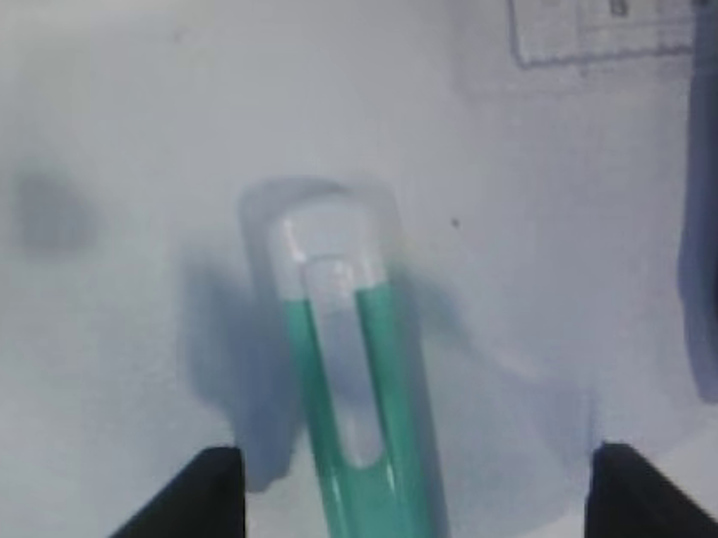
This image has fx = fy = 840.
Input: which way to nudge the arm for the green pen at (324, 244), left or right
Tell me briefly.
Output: To line up with the green pen at (324, 244), the gripper must shift left.
